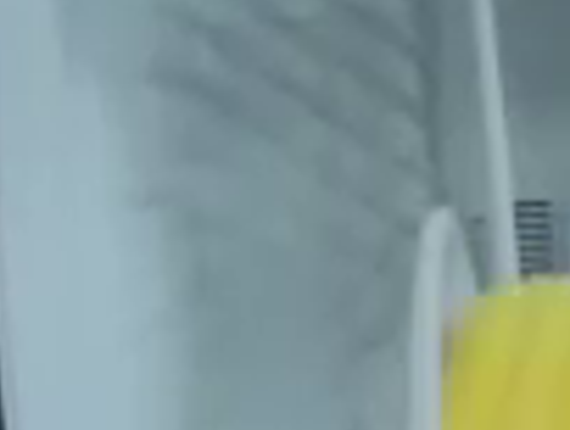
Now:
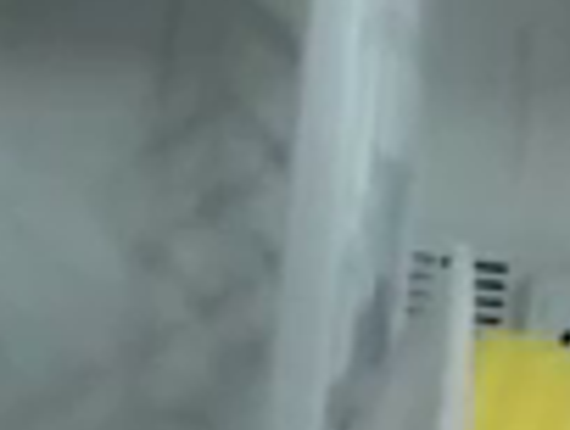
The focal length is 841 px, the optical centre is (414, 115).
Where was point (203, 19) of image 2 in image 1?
[347, 92]
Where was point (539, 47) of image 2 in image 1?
[544, 71]
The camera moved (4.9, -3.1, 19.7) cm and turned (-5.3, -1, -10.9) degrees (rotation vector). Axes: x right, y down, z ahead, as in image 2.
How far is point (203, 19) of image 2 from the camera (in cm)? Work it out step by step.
Match in image 1: (347, 92)
Lens distortion: small
Corrected for the turn = (347, 92) rotated by (5.3, 1, 10.9) degrees = (374, 3)
Parallax in x = 374 - 203 = 171 px
Pixels from centre = 374 - 414 = -40 px
Depth = (focal length * move right - pixels from centre * move ahead) / parallax = (841 * 4.9 - (-40) * 19.7) / 171 = (4120.9 - (-788)) / 171 = 4908.9 / 171 = 28.7 cm
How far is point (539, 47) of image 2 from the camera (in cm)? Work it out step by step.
Match in image 1: (544, 71)
Lens distortion: small
Corrected for the turn = (544, 71) rotated by (5.3, 1, 10.9) degrees = (574, 20)
Parallax in x = 574 - 539 = 35 px
Pixels from centre = 574 - 414 = 160 px
Depth = (focal length * move right - pixels from centre * move ahead) / parallax = (841 * 4.9 - 160 * 19.7) / 35 = (4120.9 - 3152) / 35 = 968.9 / 35 = 27.7 cm
